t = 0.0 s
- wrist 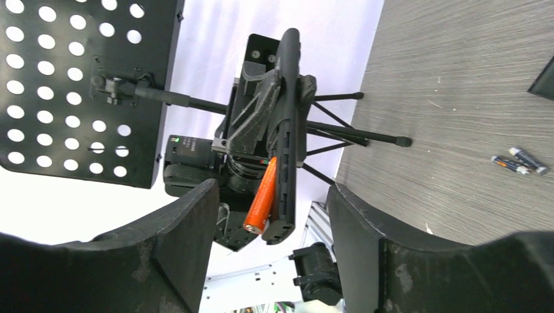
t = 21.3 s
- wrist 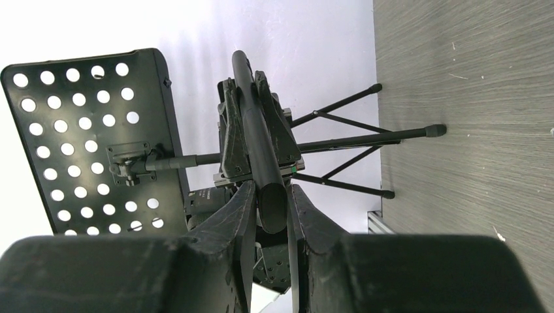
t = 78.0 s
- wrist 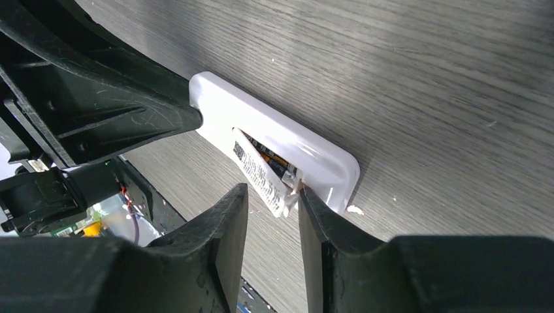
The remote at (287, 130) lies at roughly 156 millimeters from the camera.
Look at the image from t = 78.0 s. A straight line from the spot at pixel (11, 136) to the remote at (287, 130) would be 146 millimeters long.
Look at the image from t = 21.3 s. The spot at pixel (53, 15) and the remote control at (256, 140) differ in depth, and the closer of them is the remote control at (256, 140).
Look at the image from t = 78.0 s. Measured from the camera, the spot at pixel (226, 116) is 177 millimeters away.
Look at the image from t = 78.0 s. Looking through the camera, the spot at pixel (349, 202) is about 164 millimeters away.
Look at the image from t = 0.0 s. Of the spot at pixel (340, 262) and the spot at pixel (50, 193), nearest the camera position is the spot at pixel (340, 262).
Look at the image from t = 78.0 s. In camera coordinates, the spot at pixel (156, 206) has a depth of 417 millimeters.
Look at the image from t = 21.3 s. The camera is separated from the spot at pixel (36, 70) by 476 millimeters.
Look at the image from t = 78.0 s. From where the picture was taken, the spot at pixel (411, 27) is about 106 millimeters away.
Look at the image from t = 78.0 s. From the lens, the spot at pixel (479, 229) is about 121 millimeters away.
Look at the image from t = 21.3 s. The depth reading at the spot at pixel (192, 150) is 680 millimeters.
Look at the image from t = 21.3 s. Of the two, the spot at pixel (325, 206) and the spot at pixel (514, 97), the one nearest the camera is the spot at pixel (514, 97).
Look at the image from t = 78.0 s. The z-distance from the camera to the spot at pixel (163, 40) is 223 millimeters.
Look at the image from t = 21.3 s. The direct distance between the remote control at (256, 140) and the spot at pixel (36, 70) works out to 534 millimeters.
